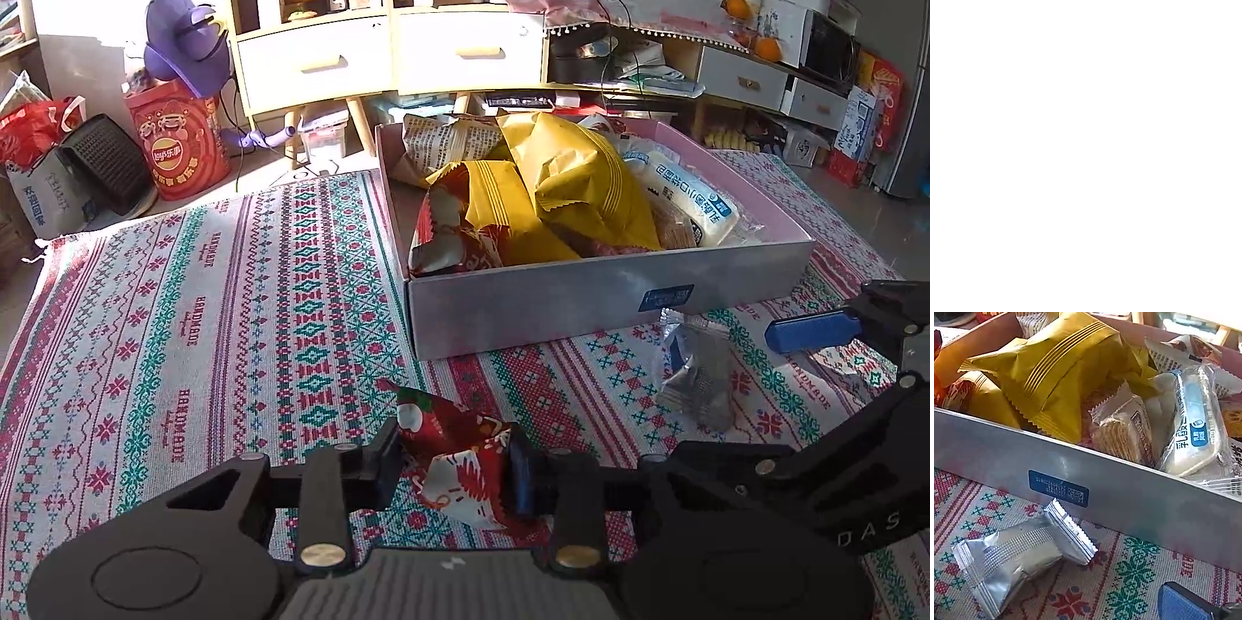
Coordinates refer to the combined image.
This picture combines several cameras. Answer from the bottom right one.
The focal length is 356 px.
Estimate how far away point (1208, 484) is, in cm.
15.2
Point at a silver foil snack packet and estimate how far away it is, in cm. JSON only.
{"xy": [1020, 555], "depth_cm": 14.6}
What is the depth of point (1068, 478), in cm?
16.6
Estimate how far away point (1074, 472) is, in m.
0.162
